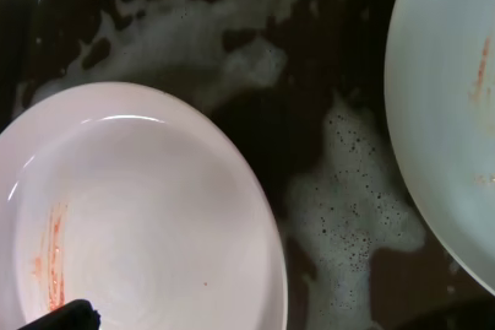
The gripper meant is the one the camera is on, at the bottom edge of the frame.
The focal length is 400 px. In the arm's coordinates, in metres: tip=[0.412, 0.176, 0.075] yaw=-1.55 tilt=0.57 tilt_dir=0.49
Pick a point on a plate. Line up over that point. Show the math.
Plate: pixel (114, 214)
Going straight down, the gripper lands at: (338, 272)
Gap right in the picture ≈ -0.116 m
Gap up in the picture ≈ 0.023 m
Picture right, in the arm's axes = (cos(yaw), sin(yaw)) = (cos(-1.55), sin(-1.55)) = (0.021, -1.000)
Picture up, in the arm's axes = (-sin(yaw), cos(yaw)) = (1.000, 0.021)
Move = gap right × picture right + gap up × picture up = -0.116 × (0.021, -1.000) + 0.023 × (1.000, 0.021) = (0.021, 0.116) m
Goal = tip + move = (0.412, 0.176) + (0.021, 0.116) = (0.433, 0.292) m
Length of the move = √(0.021² + 0.116²) = 0.118 m
Lined up to begin with (within 0.02 m)? 0.118 ≥ 0.02, so no
